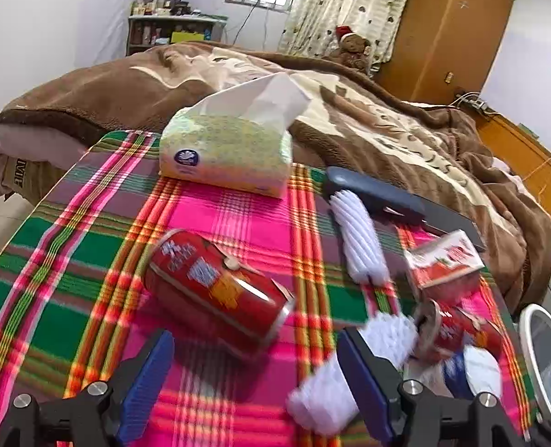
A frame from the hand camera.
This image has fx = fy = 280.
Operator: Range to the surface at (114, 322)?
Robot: From the lens, the surface at (114, 322) is about 15.2 cm away.
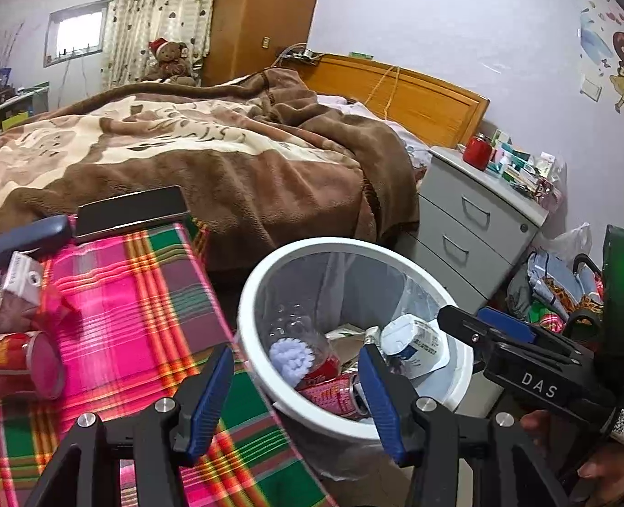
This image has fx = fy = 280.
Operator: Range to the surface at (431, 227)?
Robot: From the lens, the surface at (431, 227) is about 82.7 cm away.
